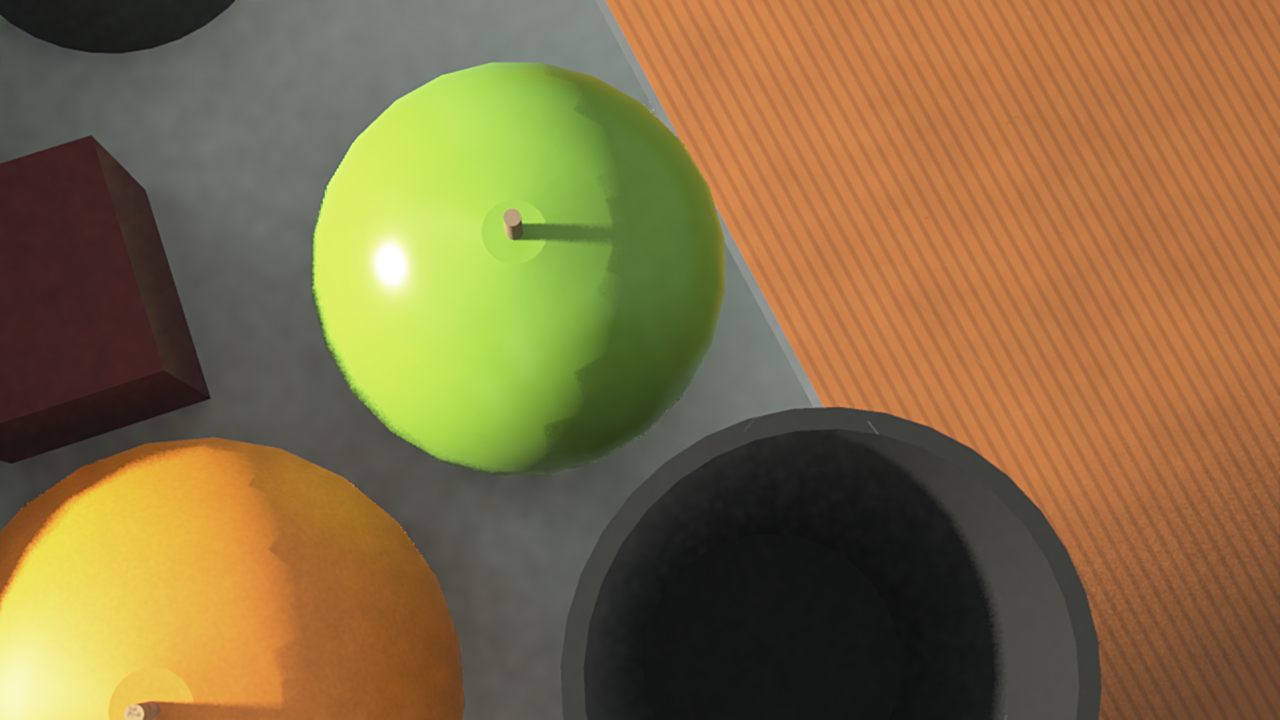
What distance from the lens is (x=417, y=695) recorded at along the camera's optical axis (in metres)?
0.270

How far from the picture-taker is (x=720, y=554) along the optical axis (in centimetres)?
32.6

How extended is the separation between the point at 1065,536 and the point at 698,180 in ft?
3.090

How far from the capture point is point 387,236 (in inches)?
10.96

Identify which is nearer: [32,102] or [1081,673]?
[1081,673]

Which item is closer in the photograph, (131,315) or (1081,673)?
(1081,673)

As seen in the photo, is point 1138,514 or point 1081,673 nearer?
point 1081,673

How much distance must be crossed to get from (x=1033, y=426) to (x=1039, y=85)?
22.1cm

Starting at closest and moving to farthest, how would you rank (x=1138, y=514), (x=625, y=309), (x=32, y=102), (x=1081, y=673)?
(x=1081, y=673) < (x=625, y=309) < (x=32, y=102) < (x=1138, y=514)

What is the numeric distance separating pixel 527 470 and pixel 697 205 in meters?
0.049

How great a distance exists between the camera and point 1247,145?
4.030ft

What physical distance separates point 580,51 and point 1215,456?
3.096ft

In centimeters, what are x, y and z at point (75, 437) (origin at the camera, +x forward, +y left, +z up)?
(32.3, 9.6, -1.3)

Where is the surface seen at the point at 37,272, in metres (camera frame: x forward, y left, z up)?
(0.293, 0.093, 0.013)

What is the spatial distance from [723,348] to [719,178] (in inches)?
34.87

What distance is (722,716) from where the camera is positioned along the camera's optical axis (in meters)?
0.322

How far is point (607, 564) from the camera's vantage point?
0.251 meters

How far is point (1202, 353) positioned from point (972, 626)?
971mm

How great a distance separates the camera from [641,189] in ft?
0.924

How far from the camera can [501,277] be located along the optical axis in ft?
0.900

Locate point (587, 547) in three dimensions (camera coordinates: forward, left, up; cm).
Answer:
(32.9, 0.9, -3.2)

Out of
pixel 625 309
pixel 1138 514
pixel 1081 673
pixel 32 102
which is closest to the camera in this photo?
pixel 1081 673

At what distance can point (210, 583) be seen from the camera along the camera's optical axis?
0.258 m
